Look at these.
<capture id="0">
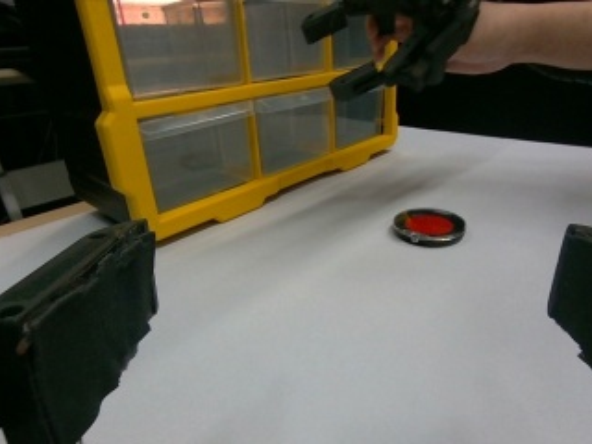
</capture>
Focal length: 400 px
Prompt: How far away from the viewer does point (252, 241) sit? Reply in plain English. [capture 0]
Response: Maybe 0.351 meters.

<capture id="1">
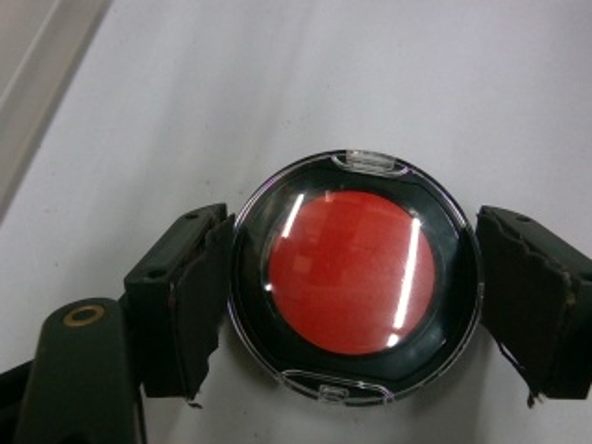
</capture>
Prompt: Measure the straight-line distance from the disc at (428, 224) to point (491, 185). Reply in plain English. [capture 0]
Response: Just about 0.143 meters.

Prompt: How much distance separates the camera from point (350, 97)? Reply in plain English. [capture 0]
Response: Looks like 0.326 meters.

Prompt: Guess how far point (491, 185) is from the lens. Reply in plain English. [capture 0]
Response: It's 0.433 meters away.

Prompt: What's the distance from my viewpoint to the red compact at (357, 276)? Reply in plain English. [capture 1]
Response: About 0.085 meters from the camera.

